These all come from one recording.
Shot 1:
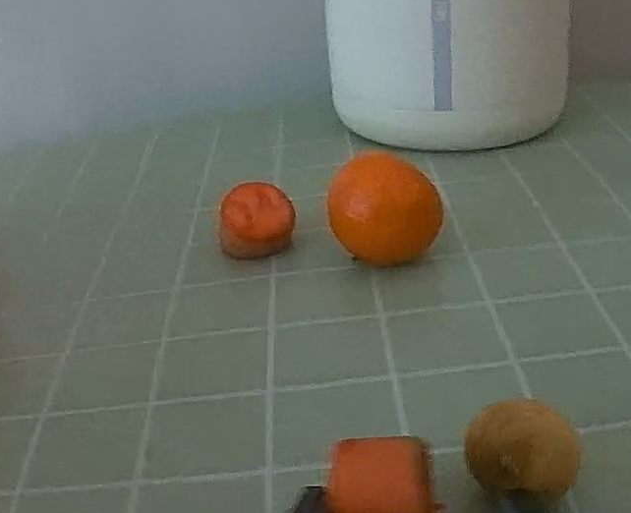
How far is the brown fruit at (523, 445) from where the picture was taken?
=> 15.4 cm.
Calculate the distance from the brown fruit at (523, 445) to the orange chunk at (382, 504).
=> Roughly 4.2 cm.
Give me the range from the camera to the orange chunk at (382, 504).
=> About 13.0 cm from the camera.
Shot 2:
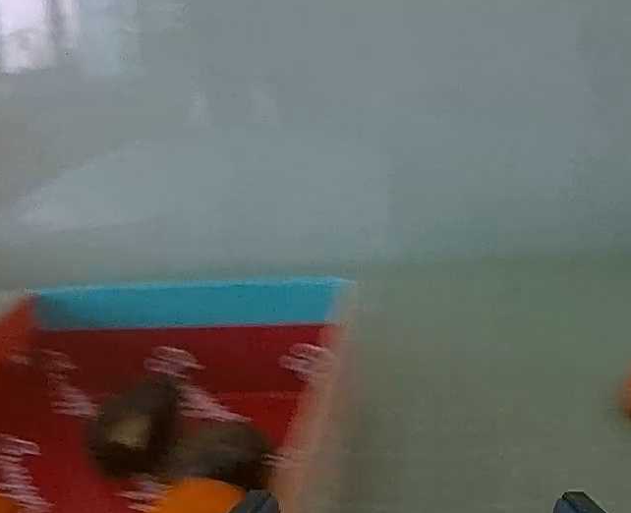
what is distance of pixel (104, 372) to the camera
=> It's 35.4 cm away.
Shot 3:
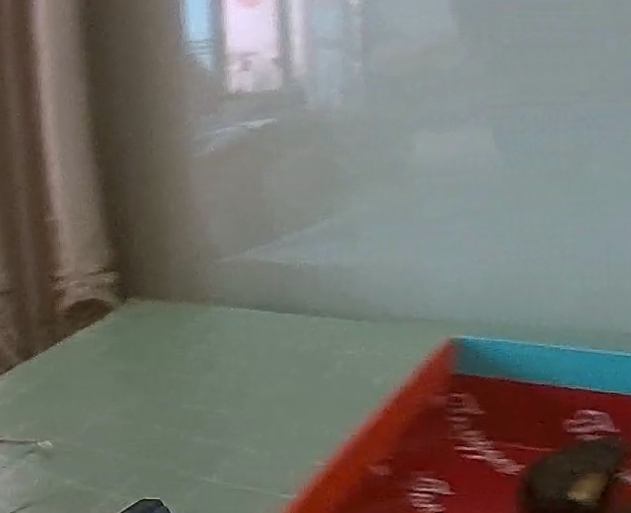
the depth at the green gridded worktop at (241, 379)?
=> Roughly 47.0 cm.
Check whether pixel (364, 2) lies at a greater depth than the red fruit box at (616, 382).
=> yep
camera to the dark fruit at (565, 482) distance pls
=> Looks like 28.1 cm.
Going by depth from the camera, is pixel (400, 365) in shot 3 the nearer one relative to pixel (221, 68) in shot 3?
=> yep
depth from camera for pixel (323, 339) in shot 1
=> Close to 23.7 cm.
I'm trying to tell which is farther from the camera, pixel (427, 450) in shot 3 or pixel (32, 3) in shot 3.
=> Pixel (32, 3) in shot 3 lies farther out.
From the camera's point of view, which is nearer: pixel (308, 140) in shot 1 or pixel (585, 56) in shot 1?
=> The closer one is pixel (308, 140) in shot 1.
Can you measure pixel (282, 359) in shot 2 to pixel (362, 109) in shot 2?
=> Straight line: 21.3 cm.
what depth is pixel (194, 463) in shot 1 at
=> About 19.3 cm from the camera.
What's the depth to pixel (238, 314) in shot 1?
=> It's 25.4 cm away.
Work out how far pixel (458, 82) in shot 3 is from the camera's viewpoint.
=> It's 52.9 cm away.
